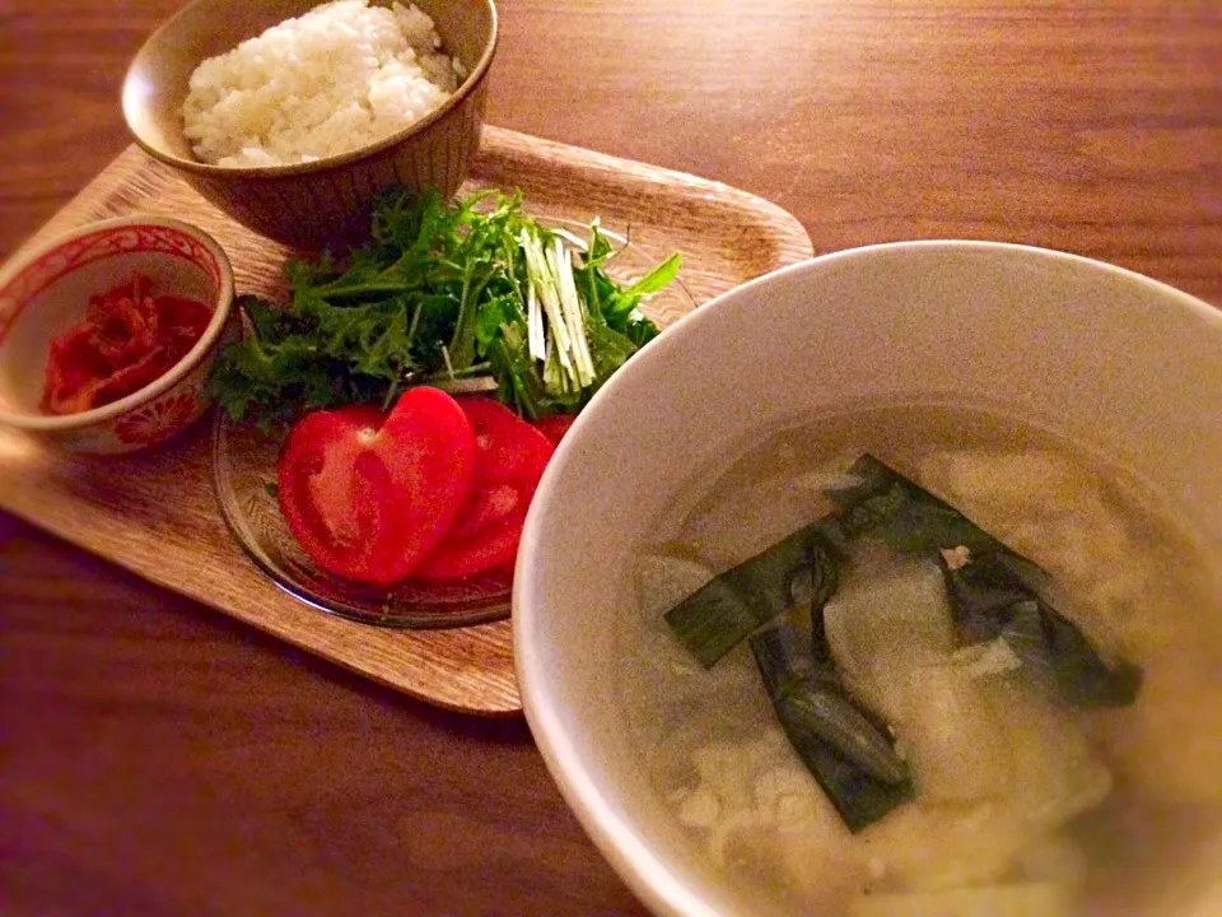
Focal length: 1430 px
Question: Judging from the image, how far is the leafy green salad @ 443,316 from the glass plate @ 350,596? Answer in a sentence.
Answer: They're about 11.7 centimeters apart.

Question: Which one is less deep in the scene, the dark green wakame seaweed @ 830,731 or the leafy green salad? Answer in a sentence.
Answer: The dark green wakame seaweed is nearer the lens.

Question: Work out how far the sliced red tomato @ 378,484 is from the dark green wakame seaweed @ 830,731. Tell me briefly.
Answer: ~18.8 centimeters

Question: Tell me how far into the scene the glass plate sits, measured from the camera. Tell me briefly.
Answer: Close to 44.6 centimeters.

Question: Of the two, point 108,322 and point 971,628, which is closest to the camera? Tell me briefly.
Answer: Should be point 971,628.

